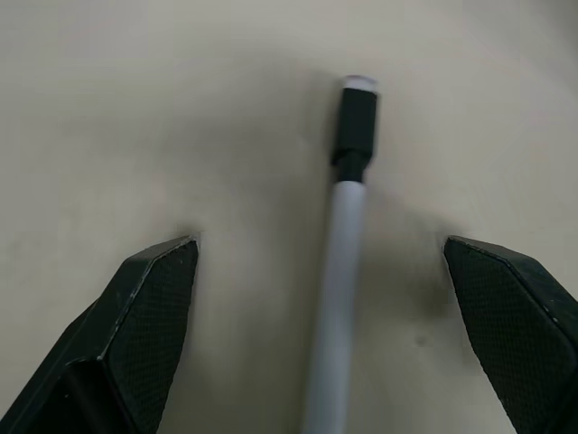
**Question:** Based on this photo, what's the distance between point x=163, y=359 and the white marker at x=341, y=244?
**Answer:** ~0.053 m

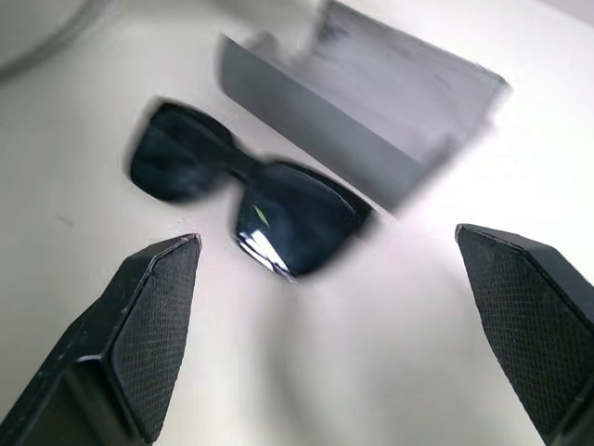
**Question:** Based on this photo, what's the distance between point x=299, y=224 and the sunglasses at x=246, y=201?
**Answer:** ~0.030 m

